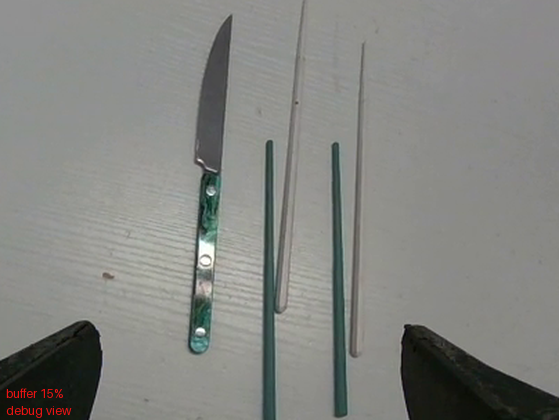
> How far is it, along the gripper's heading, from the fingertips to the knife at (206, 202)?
Approx. 0.177 meters
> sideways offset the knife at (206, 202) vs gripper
Left by 0.035 meters
